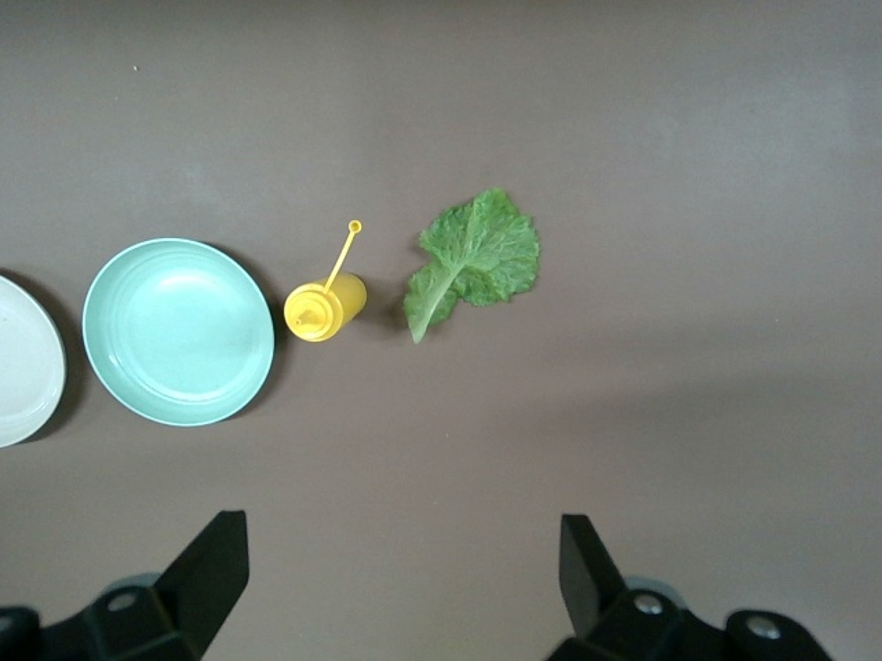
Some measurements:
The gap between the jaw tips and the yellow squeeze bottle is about 280 mm.
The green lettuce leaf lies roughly 408 mm from the fingertips.
